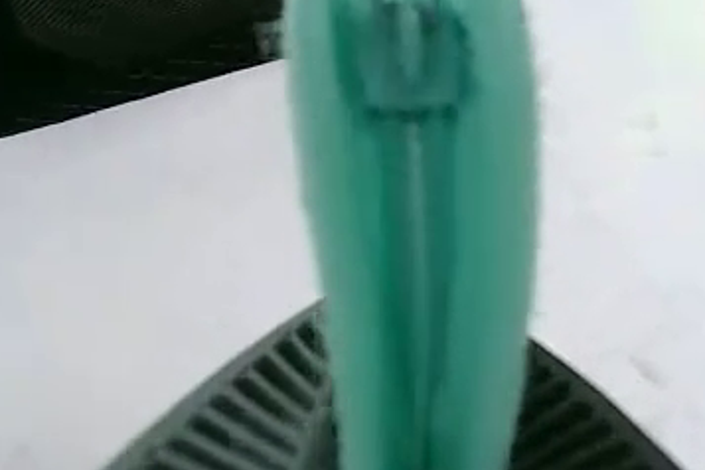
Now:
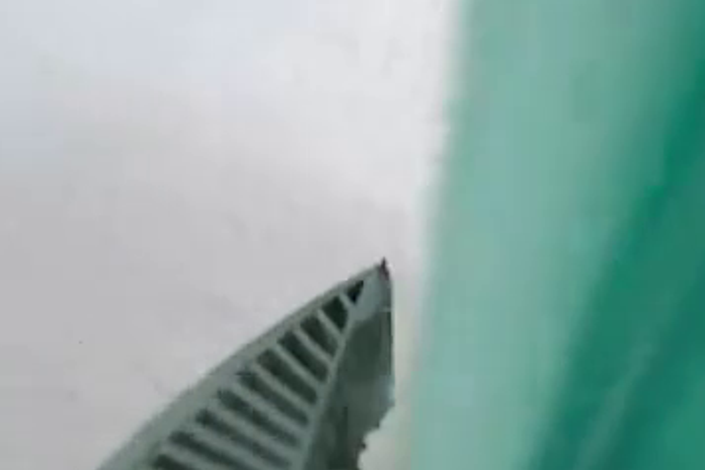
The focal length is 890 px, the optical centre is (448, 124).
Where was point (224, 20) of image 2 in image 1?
[207, 342]
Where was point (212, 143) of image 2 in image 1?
hidden
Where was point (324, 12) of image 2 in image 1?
hidden
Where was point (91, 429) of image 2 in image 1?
out of view
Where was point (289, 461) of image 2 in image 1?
on the gripper
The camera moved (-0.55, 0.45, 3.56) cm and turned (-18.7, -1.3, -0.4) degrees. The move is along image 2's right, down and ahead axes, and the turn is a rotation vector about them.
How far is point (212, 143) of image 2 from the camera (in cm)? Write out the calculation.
In image 1: hidden, so can't triangulate
Depth: about 27.1 cm
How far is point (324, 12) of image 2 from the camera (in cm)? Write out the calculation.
In image 1: hidden, so can't triangulate
Depth: about 28.9 cm
